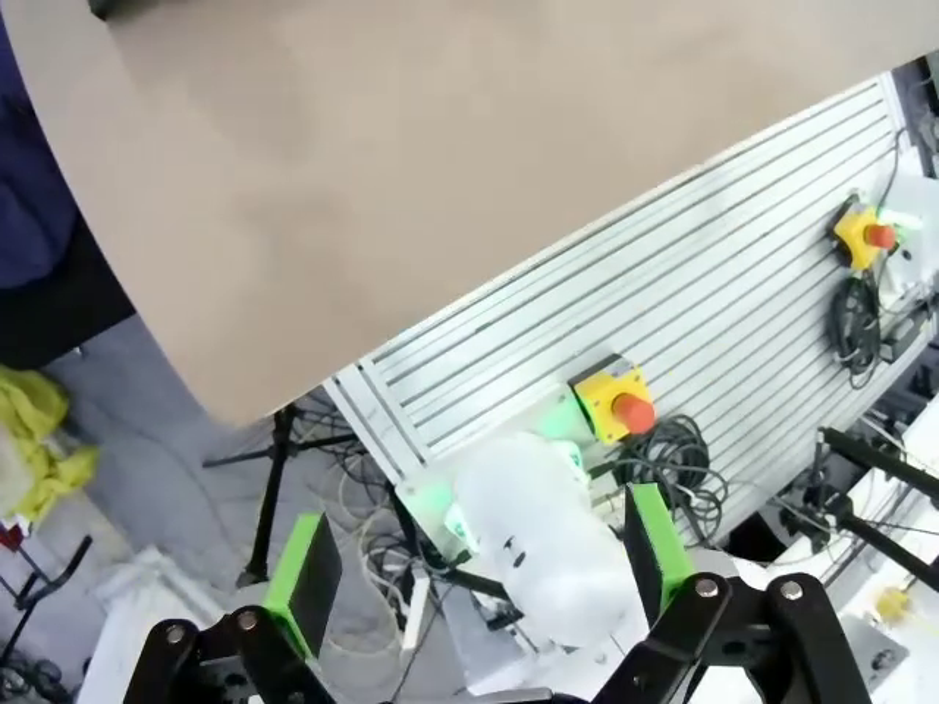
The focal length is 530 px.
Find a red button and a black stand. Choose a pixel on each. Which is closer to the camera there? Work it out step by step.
Red button: pixel (634, 411), depth ≈ 56.3 cm
Black stand: pixel (282, 448), depth ≈ 96.7 cm
Comparison: 56.3 < 96.7
Closer: red button
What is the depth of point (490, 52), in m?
0.378
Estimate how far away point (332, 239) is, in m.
0.393
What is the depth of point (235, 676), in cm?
8.8
